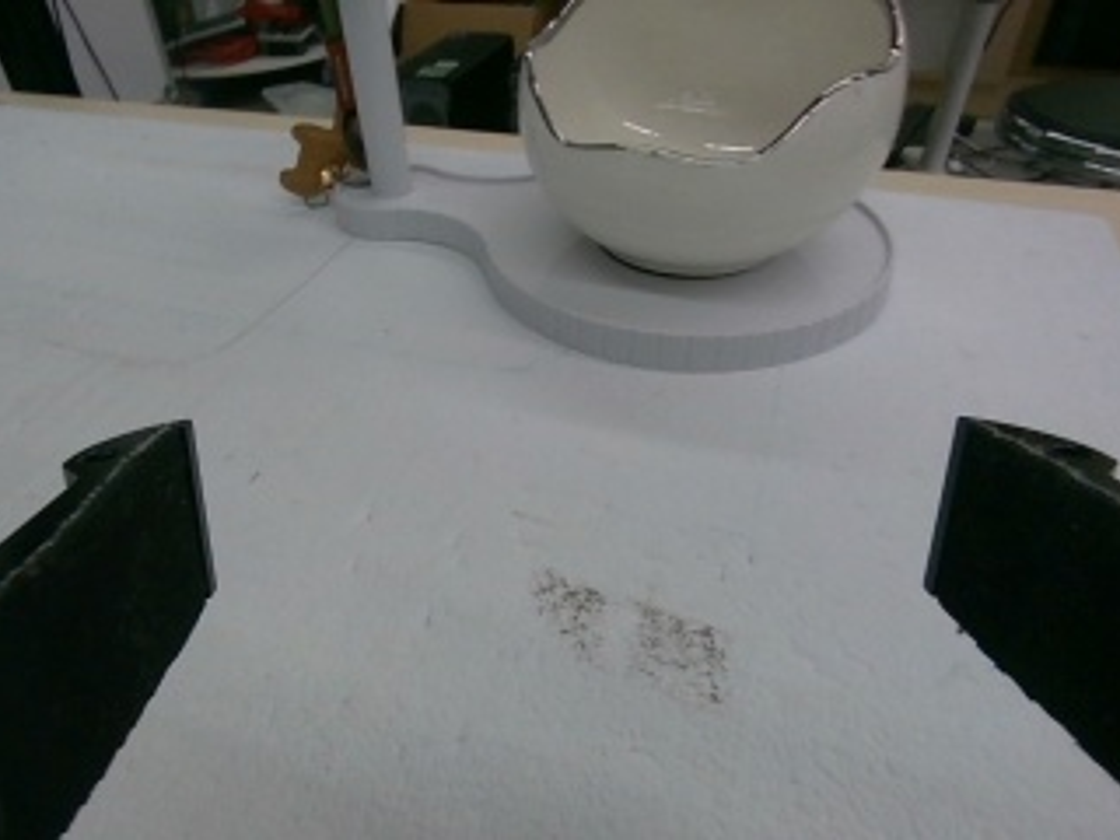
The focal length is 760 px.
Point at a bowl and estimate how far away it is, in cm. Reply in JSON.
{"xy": [712, 110], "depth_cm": 32.0}
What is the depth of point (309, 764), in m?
0.167
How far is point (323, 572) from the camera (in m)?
0.209
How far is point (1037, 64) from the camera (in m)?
2.008
